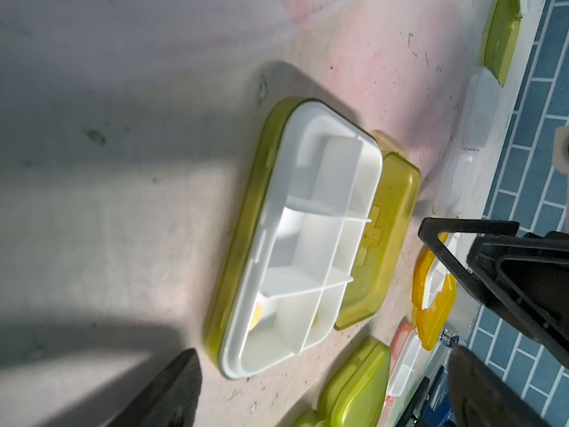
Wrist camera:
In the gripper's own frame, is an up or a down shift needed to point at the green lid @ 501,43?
Move the gripper up.
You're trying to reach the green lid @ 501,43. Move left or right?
It's right for the green lid @ 501,43.
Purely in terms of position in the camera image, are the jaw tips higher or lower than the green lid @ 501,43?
The jaw tips are lower in the camera image.
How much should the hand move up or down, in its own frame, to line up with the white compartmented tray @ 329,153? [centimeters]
The gripper should go 4.8 centimeters up.
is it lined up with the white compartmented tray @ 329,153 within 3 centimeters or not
nope
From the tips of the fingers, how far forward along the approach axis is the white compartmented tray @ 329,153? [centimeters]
About 4.3 centimeters along the axis.
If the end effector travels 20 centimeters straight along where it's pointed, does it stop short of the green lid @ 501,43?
yep
